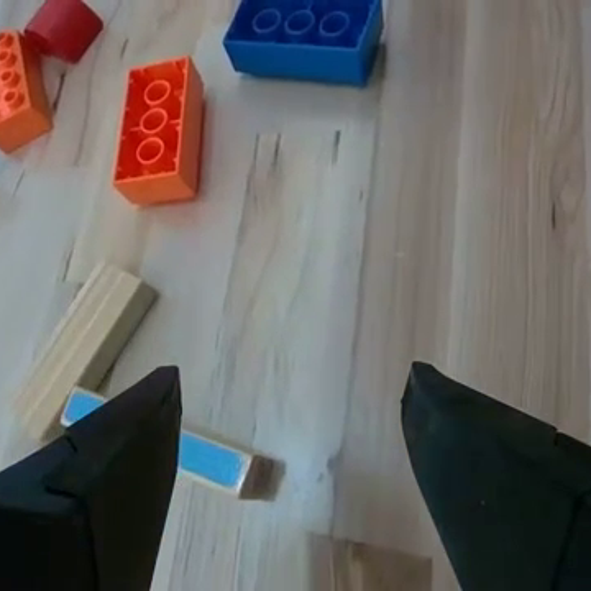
- Is the orange block at pixel 160,137 more than 2 inches in width?
a) No
b) Yes
- a
- The orange block at pixel 160,137 doesn't move. Which way, right or left, does the blue block at pixel 302,40 need to travel in the image to reach it?
a) right
b) left
- b
- Keeping the red block at pixel 64,27 where it is, which way must the orange block at pixel 160,137 be moved to reach it, right or left?
a) left
b) right
- a
- Using the orange block at pixel 160,137 as the anchor, which vertical direction in the image is the blue block at pixel 302,40? Choose up or down.
a) up
b) down
- a
- Direction in the image for moving the orange block at pixel 160,137 to the red block at pixel 64,27? Choose up or down.
a) down
b) up
- b
